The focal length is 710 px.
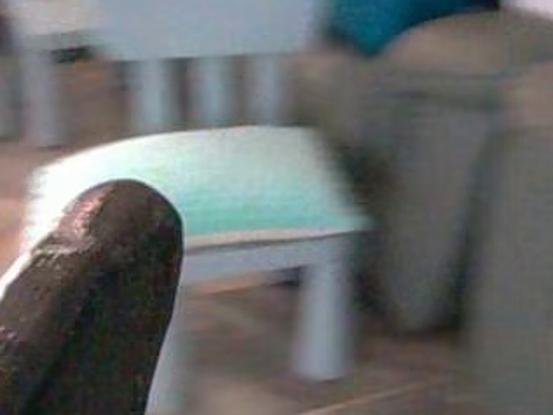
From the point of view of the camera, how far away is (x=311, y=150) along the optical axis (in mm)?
979

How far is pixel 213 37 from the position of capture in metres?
1.01

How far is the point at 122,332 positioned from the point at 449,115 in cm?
82.4

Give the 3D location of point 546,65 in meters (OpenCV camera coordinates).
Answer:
(0.310, -0.163, 0.771)

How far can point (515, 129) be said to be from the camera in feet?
2.54

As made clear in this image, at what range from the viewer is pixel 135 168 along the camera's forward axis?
92.2 centimetres

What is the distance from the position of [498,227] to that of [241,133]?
378mm

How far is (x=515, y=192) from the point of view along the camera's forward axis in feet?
2.60

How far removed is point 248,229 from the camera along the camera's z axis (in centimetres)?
88.0

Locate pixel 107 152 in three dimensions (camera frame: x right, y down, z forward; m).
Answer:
(-0.220, -0.073, 0.957)

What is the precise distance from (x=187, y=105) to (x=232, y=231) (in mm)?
280

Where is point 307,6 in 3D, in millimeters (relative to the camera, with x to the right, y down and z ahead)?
(47, -297, 1028)

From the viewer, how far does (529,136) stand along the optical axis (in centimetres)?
75.9

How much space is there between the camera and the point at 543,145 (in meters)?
0.75

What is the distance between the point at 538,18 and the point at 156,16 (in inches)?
20.46

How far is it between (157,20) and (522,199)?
546 mm

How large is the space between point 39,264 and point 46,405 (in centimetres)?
1.6

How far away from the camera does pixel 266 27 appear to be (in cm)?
102.5
